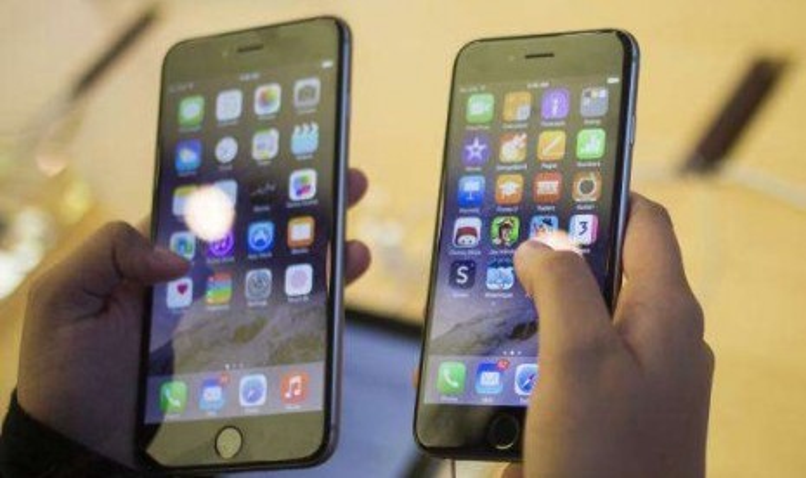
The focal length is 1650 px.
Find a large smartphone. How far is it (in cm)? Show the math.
Location: (248, 250)
Endpoints: (231, 468), (266, 28)
Span in the image = sqrt((266 - 231)**2 + (468 - 28)**2) = 441 px
True span ~ 15.6 cm
Distance = focal length * true span / span in the image = 1650 * 15.6 / 441 = 58.4 cm
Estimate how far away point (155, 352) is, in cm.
58.4
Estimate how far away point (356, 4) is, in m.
0.72
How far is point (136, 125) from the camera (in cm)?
72.2
